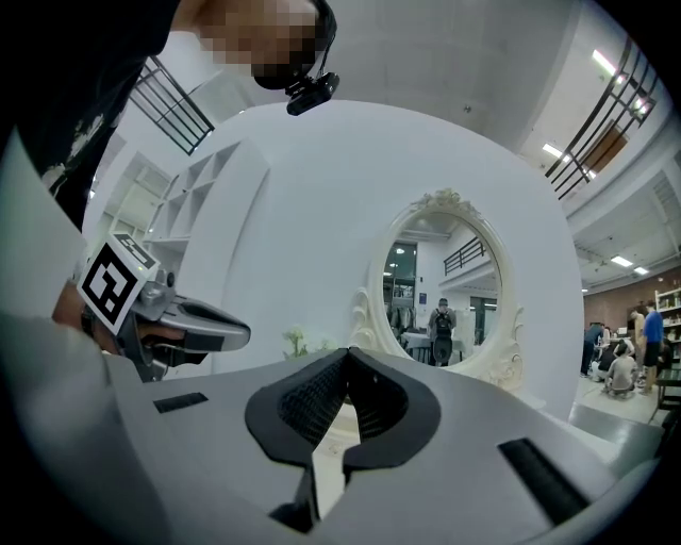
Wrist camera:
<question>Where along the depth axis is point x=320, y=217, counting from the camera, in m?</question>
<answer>0.669 meters</answer>
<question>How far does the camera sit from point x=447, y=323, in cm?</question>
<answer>47.8 centimeters</answer>
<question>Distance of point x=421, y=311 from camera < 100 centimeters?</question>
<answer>Yep</answer>
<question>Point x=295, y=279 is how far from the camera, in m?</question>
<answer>0.619 meters</answer>
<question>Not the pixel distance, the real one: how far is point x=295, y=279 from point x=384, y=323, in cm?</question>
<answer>37.4 centimeters</answer>
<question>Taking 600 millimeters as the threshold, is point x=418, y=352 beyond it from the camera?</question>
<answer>Nope</answer>
